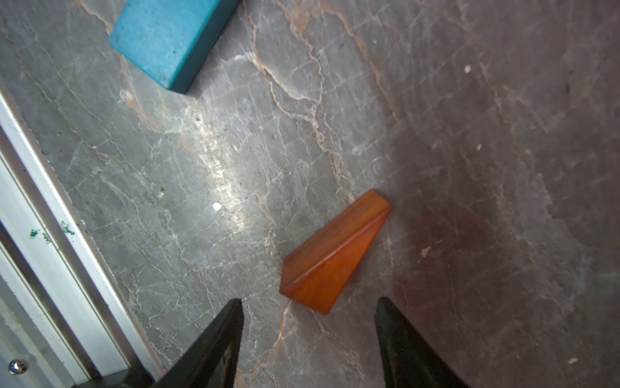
point 563,365 vs point 251,210 closest: Point 251,210
spatial distance the table at 470,134 to the loose orange wedge at 335,255: 10 centimetres
depth at the loose orange wedge at 335,255: 10 centimetres
depth of the table at 470,134: 12 centimetres
measured distance point 352,153 to point 563,33: 12 centimetres
point 563,33 depth: 11 centimetres
